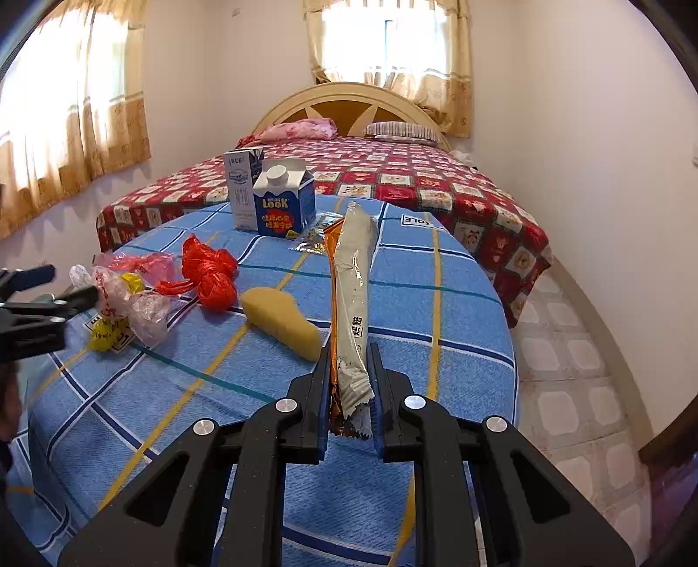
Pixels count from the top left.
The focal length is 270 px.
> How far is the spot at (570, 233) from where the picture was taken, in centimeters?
The spot at (570, 233) sits about 120.7 cm away.
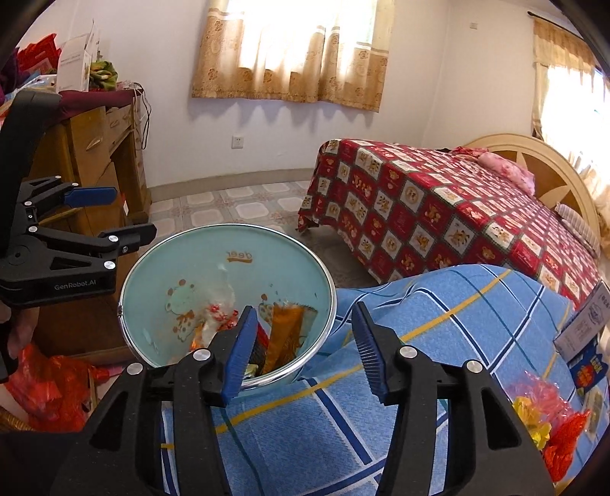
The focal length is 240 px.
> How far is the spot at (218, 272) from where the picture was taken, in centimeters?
The spot at (218, 272) sits about 33.0 cm away.
